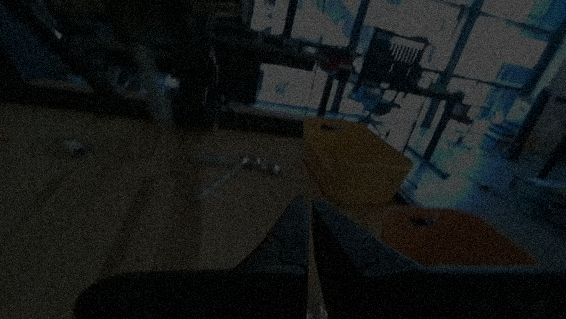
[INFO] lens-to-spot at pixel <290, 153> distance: 0.59 m
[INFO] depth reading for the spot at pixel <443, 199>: 2.47 m
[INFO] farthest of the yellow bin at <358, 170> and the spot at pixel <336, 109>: The spot at pixel <336, 109>
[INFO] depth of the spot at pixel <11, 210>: 0.31 m
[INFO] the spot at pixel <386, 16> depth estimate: 3.41 m
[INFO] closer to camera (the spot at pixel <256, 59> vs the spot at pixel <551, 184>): The spot at pixel <256, 59>
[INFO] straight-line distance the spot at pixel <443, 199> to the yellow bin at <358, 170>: 2.42 m
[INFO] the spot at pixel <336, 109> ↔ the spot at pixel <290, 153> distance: 3.16 m
